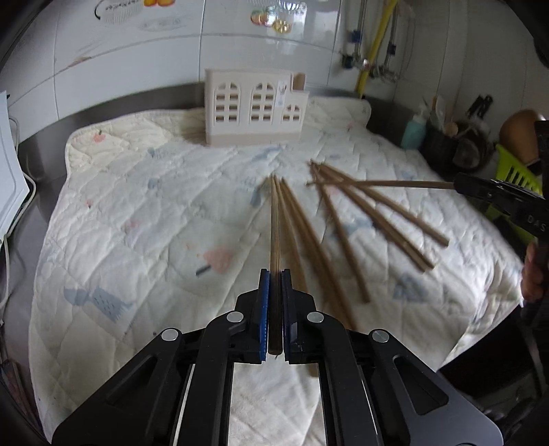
Between the point at (128, 84) and the point at (285, 329), what's closest to the camera?
=> point at (285, 329)
I need to know if the point at (218, 120) is closer than 70 cm to the camera.
=> Yes.
Determine the distance from the point at (211, 359) to the point at (205, 165). (in cm) Roughly is fine. Number only.
=> 29
hey which is further back, the point at (369, 220) or the point at (346, 338)
=> point at (369, 220)
Report the point-to-point distance between the point at (346, 338) and the point at (285, 329). (in cm) Roughly is fine. Number only.
=> 2
Out of the point at (205, 165) and the point at (211, 359), which is closer in?
=> point at (211, 359)
In three-dimensional space, how far apart are the point at (218, 120) and the point at (128, 84)? (in cm) Roughly is fine. Number only.
=> 22
